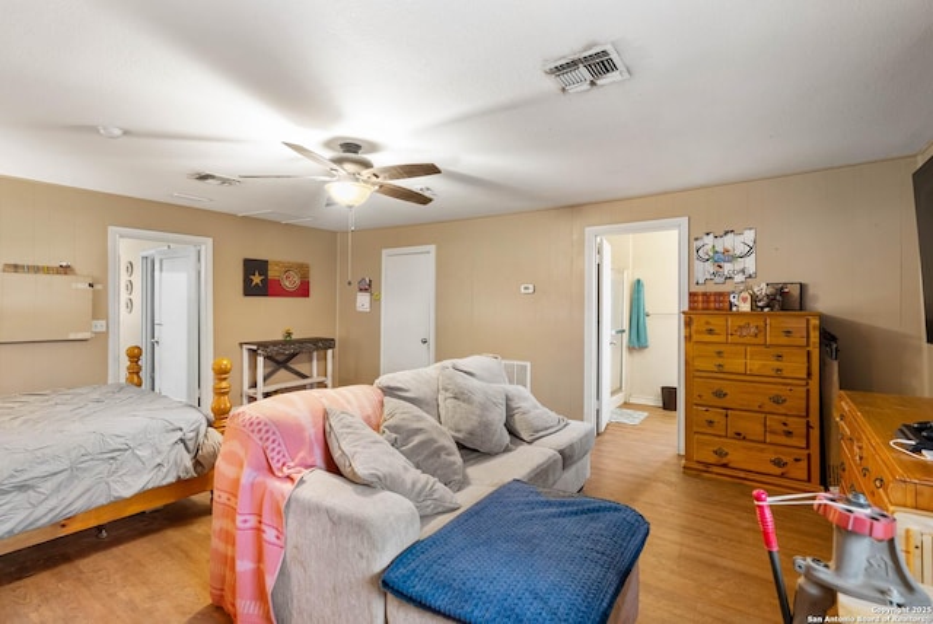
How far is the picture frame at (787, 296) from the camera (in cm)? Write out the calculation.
Edge pixels: (767, 284), (804, 284)
Actual size ~ 29.1 cm
Size in the image = 804 - 767 = 37 px
Focal length ~ 450 px
Depth = focal length * actual size / size in the image = 450 * 29.1 / 37 = 353.9 cm
